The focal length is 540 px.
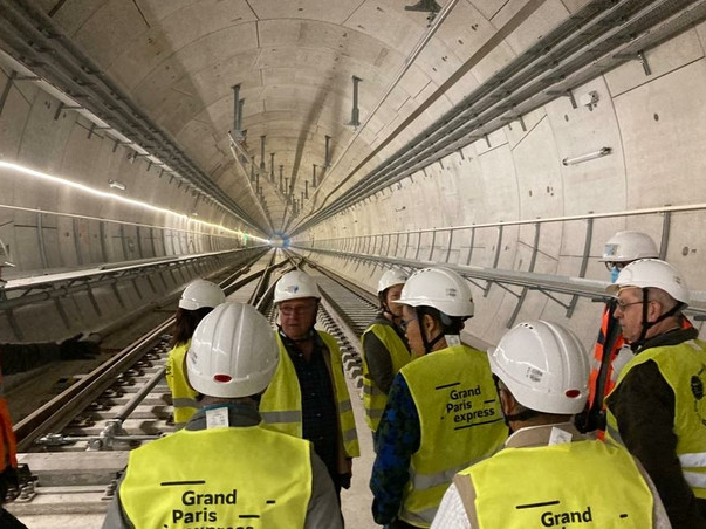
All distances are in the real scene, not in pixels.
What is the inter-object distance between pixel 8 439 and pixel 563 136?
7579 mm

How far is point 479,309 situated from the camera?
1042 centimetres

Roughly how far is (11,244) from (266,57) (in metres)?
6.31

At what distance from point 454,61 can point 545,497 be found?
845 cm

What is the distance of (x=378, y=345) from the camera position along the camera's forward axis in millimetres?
3593

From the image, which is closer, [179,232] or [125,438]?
[125,438]

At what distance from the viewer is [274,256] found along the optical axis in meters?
55.1

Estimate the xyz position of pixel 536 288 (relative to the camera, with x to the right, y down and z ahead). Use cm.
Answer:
(255, 33, 765)

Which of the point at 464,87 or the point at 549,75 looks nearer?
the point at 549,75

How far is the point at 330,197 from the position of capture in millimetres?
30369

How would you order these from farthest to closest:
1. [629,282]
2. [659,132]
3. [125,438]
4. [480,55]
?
[480,55]
[659,132]
[125,438]
[629,282]

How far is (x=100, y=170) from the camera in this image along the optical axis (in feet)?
37.2

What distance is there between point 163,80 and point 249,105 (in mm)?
4675

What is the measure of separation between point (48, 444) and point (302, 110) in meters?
12.9

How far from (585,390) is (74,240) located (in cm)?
1105

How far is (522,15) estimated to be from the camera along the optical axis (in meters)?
6.90

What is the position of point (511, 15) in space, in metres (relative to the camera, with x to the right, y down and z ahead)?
(2.02, -3.18, 7.01)

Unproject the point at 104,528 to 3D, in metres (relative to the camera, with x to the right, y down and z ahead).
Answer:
(-0.65, 0.69, 1.42)

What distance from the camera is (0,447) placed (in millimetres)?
2580

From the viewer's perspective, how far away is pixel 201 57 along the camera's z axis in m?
10.3

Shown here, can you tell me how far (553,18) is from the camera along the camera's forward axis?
653 centimetres

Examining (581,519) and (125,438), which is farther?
(125,438)

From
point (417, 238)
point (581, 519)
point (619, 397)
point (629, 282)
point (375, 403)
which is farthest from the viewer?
point (417, 238)
